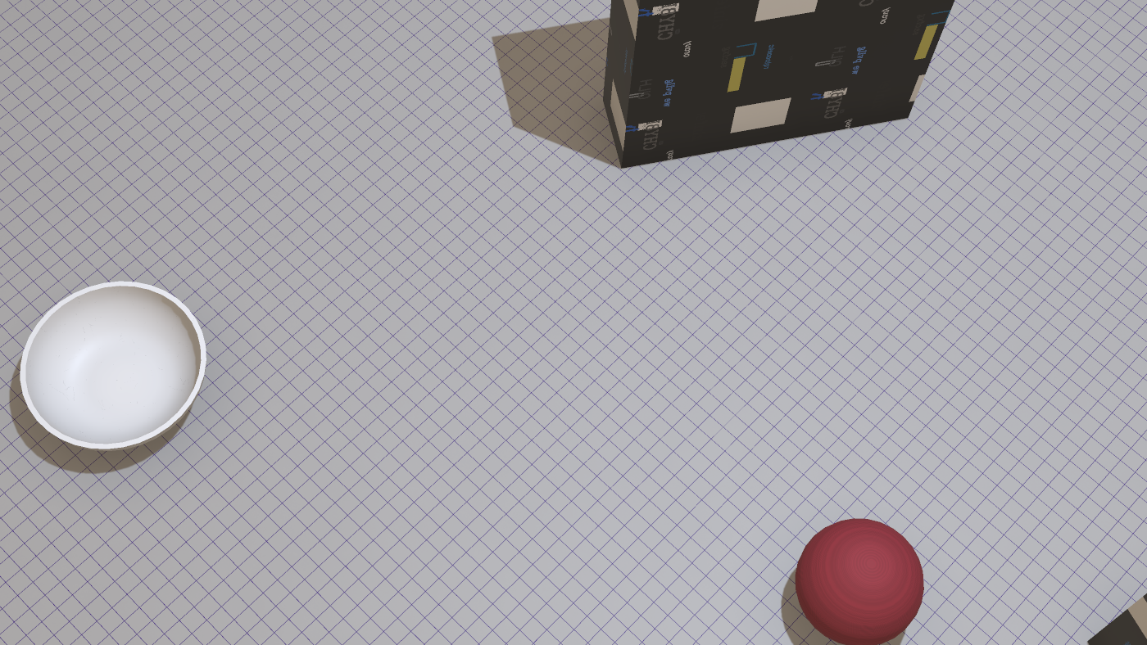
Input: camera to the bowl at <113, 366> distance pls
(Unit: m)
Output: 0.949 m.
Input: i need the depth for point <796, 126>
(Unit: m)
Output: 1.021 m.
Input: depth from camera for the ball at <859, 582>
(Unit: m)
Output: 0.843 m.
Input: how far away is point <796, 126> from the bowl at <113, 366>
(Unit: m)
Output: 0.437 m.
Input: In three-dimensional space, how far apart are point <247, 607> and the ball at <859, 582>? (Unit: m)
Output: 0.330 m.
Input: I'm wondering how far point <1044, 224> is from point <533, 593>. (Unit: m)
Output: 0.393 m.
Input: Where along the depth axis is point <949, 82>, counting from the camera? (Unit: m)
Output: 1.056 m.
